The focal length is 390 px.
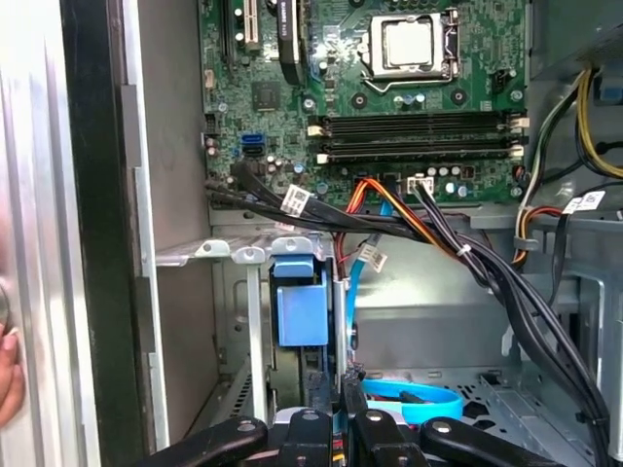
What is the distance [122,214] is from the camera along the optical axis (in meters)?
0.15

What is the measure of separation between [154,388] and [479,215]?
26.1 centimetres

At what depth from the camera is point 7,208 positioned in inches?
13.10

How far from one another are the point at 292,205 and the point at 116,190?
0.11 m

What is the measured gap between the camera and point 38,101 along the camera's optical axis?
1.060 ft

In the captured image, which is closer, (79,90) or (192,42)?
(79,90)

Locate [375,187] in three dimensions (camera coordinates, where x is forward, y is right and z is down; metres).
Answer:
(0.265, 0.044, -0.035)

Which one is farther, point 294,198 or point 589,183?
point 589,183

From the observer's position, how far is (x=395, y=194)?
25.6 centimetres

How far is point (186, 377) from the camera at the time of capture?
0.24m

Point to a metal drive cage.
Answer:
[247, 321]

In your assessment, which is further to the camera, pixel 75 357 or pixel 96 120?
pixel 75 357

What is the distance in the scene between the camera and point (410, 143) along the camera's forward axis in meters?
0.29

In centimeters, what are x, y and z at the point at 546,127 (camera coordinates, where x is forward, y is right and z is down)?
(28.5, 17.6, -8.2)

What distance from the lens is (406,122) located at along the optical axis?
289mm

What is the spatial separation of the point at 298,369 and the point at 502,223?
0.22m

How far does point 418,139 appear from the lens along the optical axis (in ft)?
0.95

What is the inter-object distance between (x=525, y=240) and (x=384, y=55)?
0.557 ft
